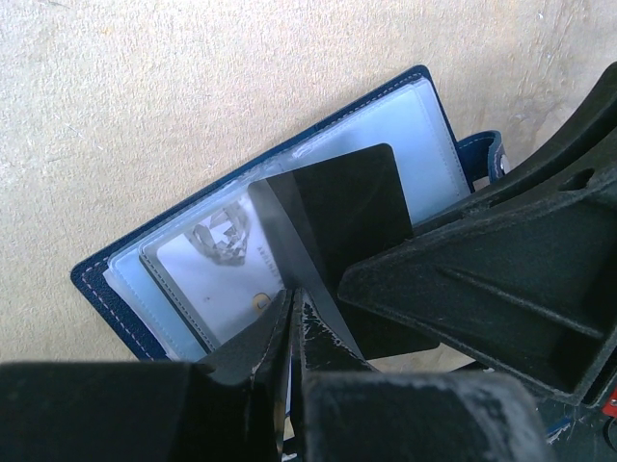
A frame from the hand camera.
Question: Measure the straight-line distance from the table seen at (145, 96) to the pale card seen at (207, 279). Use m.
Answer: 0.067

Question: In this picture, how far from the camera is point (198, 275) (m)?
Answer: 0.136

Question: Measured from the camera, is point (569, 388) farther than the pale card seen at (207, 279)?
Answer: no

